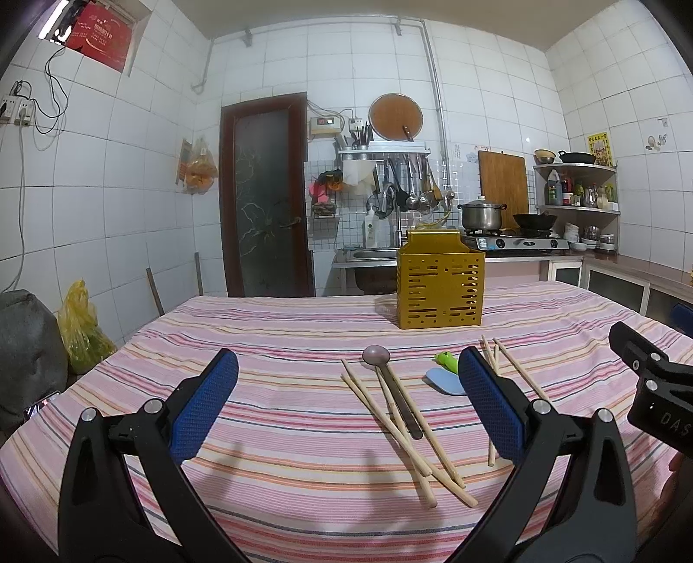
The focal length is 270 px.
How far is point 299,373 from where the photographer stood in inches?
12.57

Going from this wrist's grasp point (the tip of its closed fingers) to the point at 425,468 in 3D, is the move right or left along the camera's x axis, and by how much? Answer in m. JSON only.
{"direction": "right", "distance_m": 0.057}

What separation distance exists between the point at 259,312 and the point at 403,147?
1483 mm

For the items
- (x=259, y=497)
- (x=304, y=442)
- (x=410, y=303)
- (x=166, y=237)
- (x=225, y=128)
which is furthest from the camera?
(x=225, y=128)

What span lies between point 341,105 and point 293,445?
190.1cm

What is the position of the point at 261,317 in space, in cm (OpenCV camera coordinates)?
(-16.9, 8.2, 51.0)

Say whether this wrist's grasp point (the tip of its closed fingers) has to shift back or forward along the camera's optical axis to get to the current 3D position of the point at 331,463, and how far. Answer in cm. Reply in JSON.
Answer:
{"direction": "forward", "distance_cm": 4.7}

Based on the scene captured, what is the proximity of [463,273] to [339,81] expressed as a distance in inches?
69.83

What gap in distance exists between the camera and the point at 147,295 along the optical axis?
4.005 feet

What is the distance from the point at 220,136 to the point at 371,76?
1.18 m

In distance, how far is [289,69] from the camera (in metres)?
1.50

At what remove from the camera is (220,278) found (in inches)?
72.35

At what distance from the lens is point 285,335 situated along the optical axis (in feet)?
1.41

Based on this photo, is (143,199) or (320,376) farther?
(143,199)

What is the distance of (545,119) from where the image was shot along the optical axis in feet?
4.95

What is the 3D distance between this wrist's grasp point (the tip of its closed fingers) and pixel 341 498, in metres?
0.12

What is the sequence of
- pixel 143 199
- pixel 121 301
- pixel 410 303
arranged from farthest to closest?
pixel 143 199, pixel 121 301, pixel 410 303

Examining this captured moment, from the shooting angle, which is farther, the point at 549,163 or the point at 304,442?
the point at 549,163

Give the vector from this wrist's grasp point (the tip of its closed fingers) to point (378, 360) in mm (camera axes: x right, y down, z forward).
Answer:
(41, 72, 197)

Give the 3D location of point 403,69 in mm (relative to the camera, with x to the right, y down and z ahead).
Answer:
(420, -1513, 1495)

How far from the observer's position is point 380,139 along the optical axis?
5.274 feet

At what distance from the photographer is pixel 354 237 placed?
5.718 ft

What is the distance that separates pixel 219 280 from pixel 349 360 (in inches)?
69.60

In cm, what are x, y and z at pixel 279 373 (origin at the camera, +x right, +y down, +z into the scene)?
(-8.5, 12.3, 31.8)

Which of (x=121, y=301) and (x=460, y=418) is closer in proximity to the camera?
(x=460, y=418)

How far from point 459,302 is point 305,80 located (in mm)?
1872

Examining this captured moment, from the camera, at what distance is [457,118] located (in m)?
1.56
